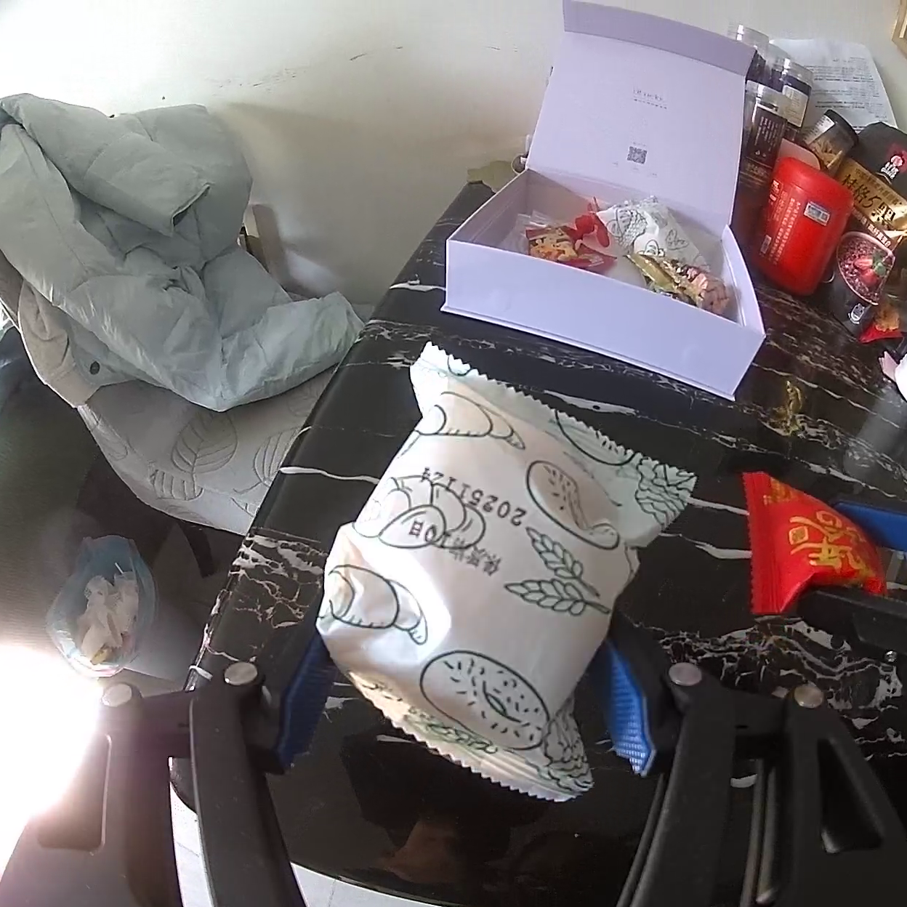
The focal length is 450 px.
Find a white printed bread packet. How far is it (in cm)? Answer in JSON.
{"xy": [484, 565], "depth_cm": 8.6}
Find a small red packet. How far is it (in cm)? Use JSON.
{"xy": [803, 546], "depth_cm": 10.3}
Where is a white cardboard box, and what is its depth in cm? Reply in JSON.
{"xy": [642, 113], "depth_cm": 34.2}
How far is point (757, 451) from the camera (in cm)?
25.1
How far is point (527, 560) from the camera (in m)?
0.087
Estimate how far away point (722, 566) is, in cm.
20.4
